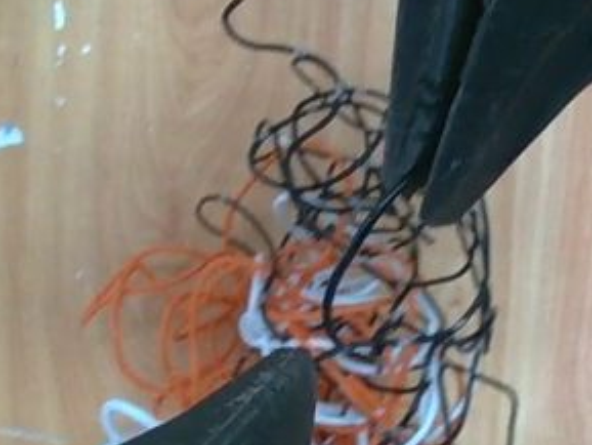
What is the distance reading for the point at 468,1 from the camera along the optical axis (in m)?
0.098

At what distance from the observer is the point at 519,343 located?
0.276 meters

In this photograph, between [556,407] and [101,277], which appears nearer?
[556,407]

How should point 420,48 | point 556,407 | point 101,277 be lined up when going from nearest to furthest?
point 420,48
point 556,407
point 101,277

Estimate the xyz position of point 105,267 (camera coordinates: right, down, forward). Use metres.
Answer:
(-0.058, 0.015, 0.296)

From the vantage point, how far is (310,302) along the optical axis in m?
0.284

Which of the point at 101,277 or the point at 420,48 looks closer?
the point at 420,48

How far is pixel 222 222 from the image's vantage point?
0.290 m

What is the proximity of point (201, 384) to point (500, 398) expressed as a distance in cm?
9.5

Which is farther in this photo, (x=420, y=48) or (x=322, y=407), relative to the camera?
(x=322, y=407)

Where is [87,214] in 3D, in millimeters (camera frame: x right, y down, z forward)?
(-63, -2, 297)

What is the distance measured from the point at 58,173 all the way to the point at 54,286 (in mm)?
35

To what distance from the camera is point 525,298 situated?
276 mm

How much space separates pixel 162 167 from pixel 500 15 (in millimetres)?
209

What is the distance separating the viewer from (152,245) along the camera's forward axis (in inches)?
11.56

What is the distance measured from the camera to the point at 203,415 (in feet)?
0.386

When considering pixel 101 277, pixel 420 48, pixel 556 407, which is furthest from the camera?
pixel 101 277

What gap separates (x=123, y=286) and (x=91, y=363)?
2.7cm

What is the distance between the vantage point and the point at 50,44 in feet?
0.981

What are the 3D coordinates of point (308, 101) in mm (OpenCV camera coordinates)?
(5, -38, 286)

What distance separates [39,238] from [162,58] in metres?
0.068

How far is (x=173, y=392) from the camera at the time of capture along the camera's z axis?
0.292 m
